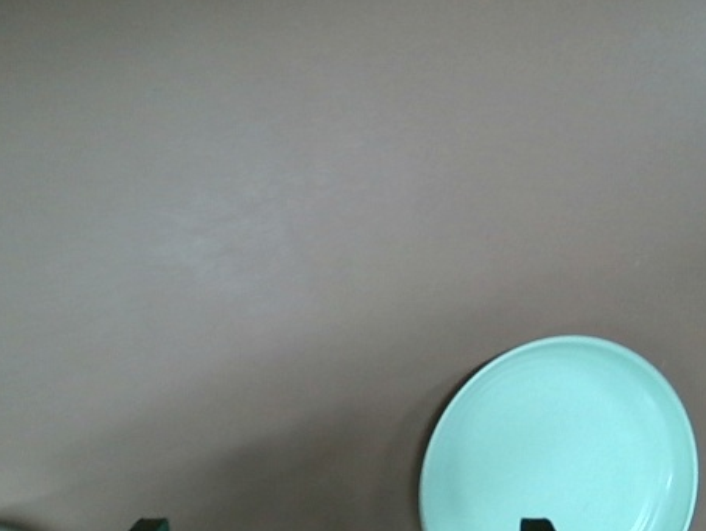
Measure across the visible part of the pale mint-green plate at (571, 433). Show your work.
Real size ≈ 20.2 cm
Edge pixels: (421, 521), (692, 434)
Size in the image = sqrt((692 - 421)^2 + (521 - 434)^2) = 285 px
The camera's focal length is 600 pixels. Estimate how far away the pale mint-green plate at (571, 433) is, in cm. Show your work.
Distance = focal length * real size / size in the image = 600 * 20.2 / 285 = 42.5 cm
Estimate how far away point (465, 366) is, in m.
0.41
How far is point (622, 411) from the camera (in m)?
0.42
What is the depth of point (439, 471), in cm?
40.2
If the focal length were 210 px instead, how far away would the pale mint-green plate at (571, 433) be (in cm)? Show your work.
Distance = focal length * real size / size in the image = 210 * 20.2 / 285 = 14.9 cm
